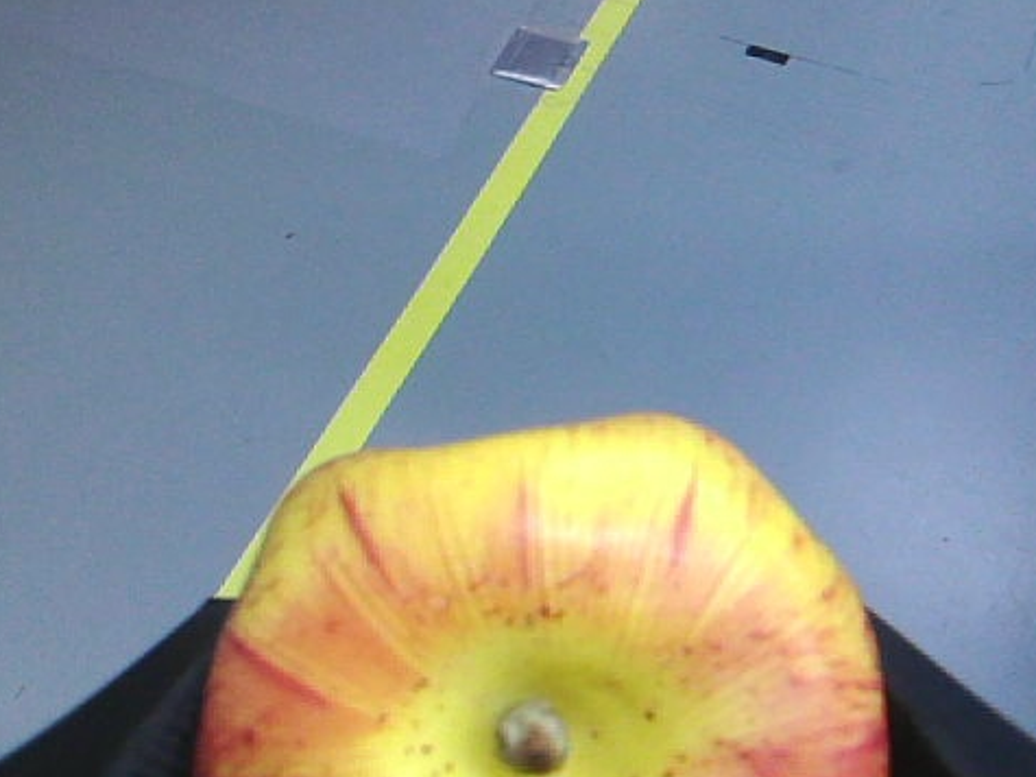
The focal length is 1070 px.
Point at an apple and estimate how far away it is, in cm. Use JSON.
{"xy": [541, 708], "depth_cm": 9.0}
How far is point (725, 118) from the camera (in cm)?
156.3
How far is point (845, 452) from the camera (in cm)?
125.7
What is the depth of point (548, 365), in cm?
135.6
